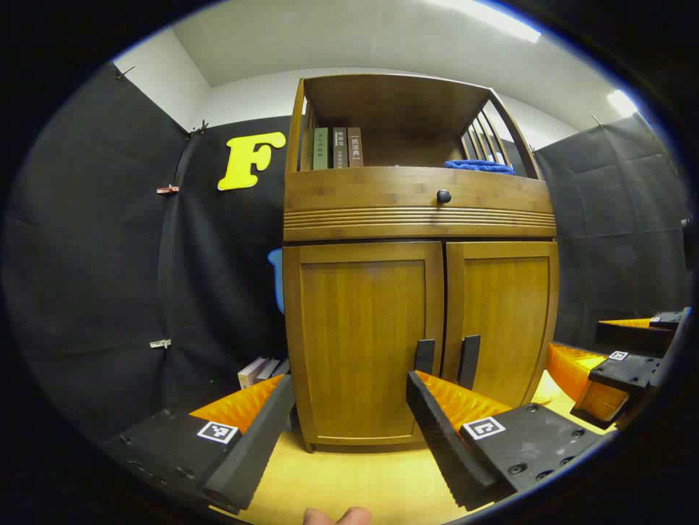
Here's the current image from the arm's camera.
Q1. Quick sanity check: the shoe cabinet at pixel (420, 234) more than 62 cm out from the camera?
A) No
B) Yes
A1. A

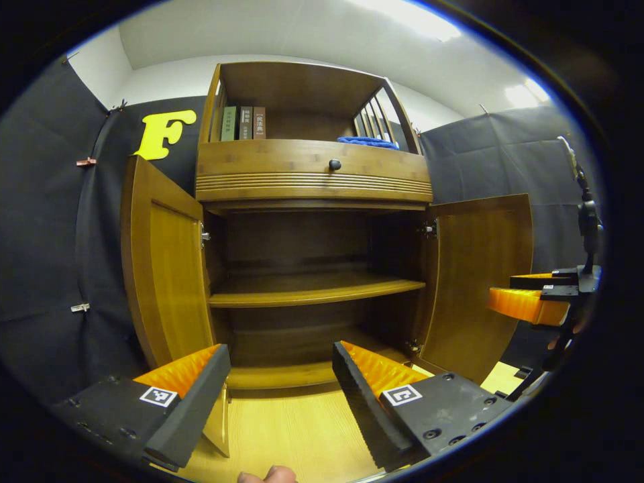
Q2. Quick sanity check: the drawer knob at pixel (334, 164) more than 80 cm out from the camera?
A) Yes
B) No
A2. B

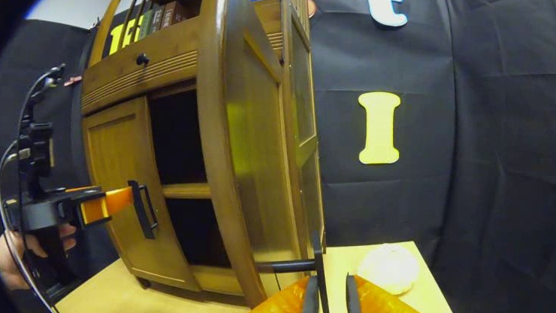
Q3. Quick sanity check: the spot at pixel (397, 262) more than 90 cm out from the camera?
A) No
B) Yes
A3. A

